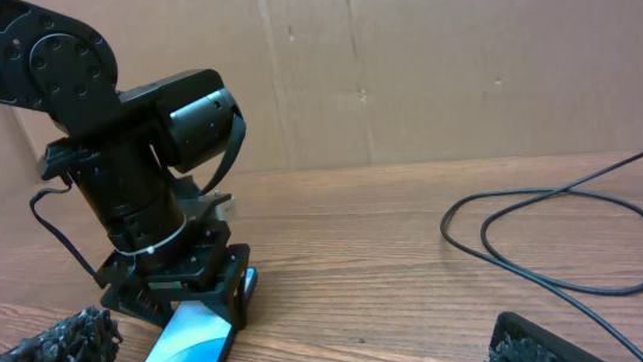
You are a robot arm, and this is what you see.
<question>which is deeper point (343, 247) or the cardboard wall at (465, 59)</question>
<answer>The cardboard wall at (465, 59) is deeper.</answer>
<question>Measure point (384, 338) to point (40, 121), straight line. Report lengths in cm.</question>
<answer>Around 96.8 cm.</answer>
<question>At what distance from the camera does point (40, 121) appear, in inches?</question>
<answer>Roughly 35.2 in from the viewpoint.</answer>
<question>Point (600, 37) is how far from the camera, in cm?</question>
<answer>Point (600, 37) sits about 48.8 cm away.</answer>
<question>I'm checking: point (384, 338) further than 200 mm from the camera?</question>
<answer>yes</answer>
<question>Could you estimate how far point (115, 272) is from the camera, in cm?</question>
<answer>The depth is 30.1 cm.</answer>
